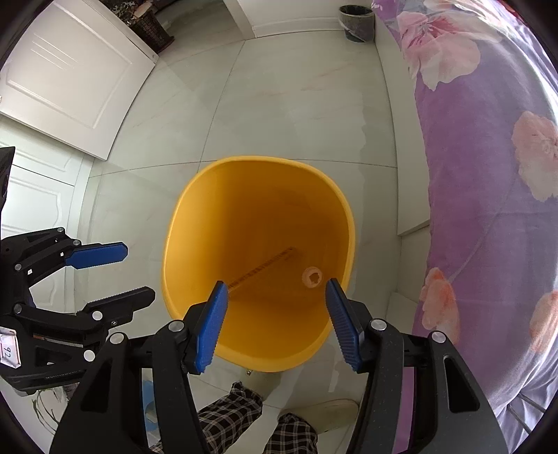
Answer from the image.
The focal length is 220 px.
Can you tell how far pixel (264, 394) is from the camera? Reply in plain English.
Pixel (264, 394) sits 18.5 in from the camera.
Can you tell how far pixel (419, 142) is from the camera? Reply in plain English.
Pixel (419, 142) sits 13.5 in from the camera.
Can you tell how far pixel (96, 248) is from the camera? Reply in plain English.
Pixel (96, 248) sits 5.0 in from the camera.
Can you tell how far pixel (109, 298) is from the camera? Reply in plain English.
Pixel (109, 298) sits 3.9 in from the camera.
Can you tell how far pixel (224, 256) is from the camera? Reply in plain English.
Pixel (224, 256) sits 14.2 in from the camera.
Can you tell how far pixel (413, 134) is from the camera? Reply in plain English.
Pixel (413, 134) sits 14.8 in from the camera.
